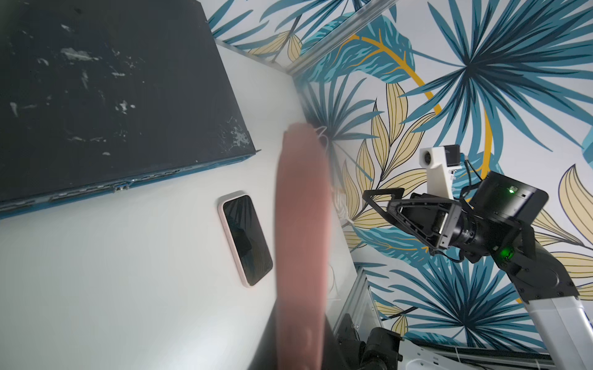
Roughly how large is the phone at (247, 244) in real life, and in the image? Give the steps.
True size ≈ 15.7 cm
Edges: (231, 194), (259, 279)
Apparent size = √((259 − 231)² + (279 − 194)²) = 89 px
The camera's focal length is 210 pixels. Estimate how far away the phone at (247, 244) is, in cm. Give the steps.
Distance from the camera = focal length × true size / apparent size = 210 × 15.7 / 89 = 37.0 cm
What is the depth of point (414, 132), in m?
0.61
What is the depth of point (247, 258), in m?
0.37
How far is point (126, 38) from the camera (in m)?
0.27
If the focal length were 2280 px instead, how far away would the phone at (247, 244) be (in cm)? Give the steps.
Distance from the camera = focal length × true size / apparent size = 2280 × 15.7 / 89 = 402.2 cm
